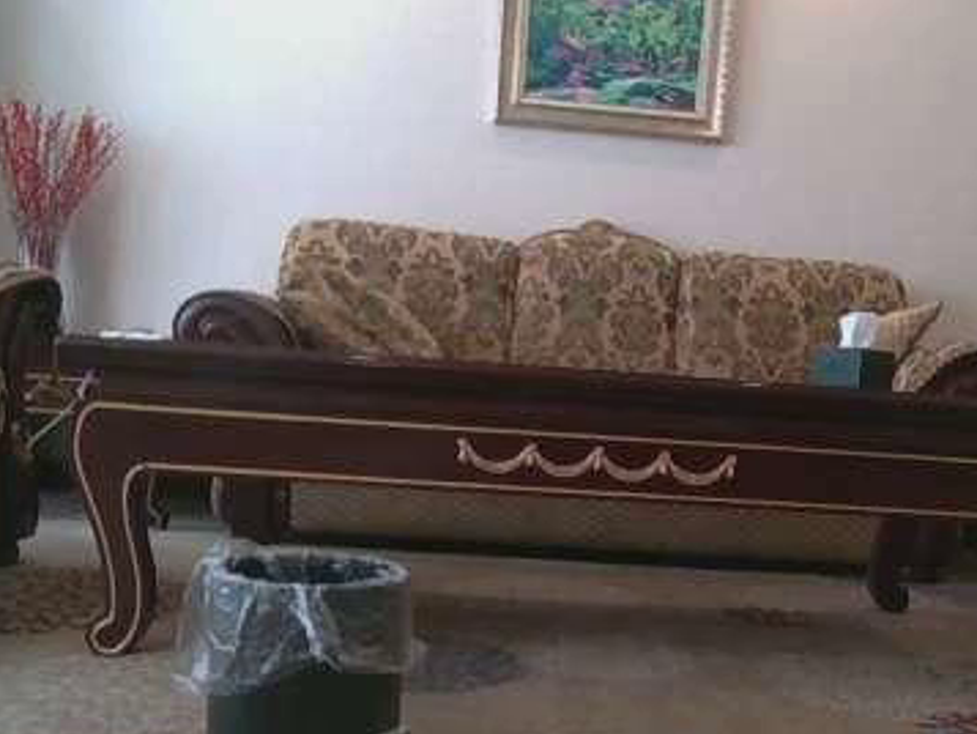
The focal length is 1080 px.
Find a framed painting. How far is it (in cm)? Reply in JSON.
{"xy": [614, 20], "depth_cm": 364.7}
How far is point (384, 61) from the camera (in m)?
3.620
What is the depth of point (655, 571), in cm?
286.6
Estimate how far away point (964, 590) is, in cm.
288.8
